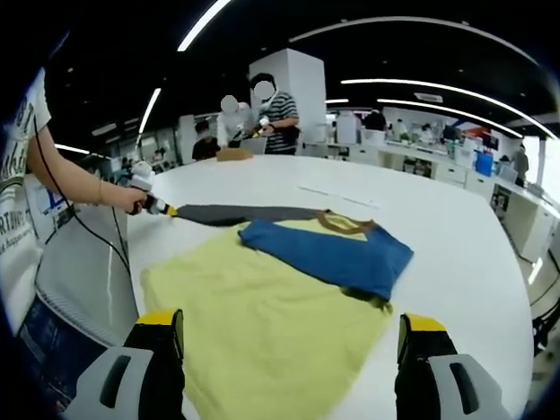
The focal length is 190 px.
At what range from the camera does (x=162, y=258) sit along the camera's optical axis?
33.0cm

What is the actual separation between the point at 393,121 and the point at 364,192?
6057 millimetres

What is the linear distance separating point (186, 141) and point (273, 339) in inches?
225.38

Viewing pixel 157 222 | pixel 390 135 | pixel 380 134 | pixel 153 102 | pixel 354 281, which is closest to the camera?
pixel 354 281

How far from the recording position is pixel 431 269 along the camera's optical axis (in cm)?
23.4

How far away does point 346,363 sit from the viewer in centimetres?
13.5

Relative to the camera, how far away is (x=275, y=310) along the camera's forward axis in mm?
213

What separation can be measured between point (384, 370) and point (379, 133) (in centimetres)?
266.6

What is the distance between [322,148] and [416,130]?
4.22 metres

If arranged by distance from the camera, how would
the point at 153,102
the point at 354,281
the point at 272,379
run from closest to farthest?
the point at 272,379 < the point at 354,281 < the point at 153,102

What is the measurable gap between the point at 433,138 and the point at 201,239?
21.416 feet

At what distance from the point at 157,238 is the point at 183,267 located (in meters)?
0.19

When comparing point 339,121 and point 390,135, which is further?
point 390,135

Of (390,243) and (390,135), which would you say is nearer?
(390,243)

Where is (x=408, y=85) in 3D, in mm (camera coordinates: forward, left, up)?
(3739, -3676, 3798)

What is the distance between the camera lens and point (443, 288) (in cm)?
19.1

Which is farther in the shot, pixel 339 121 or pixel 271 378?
pixel 339 121

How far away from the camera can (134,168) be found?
38.0 cm

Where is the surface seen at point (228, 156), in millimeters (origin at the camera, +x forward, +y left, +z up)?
(1468, 419, 438)

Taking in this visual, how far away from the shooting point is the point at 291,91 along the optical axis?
102.28 inches

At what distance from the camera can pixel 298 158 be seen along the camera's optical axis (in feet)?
4.25

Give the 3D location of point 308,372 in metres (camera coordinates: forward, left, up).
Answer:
(0.133, -0.026, -0.157)

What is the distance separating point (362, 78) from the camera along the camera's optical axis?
3.88m
